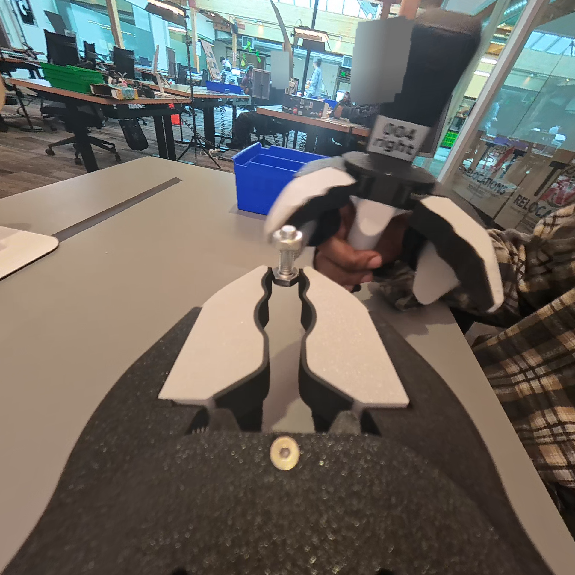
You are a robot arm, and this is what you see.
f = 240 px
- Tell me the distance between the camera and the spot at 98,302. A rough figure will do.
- 11 inches
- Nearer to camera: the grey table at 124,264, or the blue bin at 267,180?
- The grey table
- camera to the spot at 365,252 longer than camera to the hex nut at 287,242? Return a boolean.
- True
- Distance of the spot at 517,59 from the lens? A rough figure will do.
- 110 inches
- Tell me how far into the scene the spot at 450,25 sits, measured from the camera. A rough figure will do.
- 5 inches
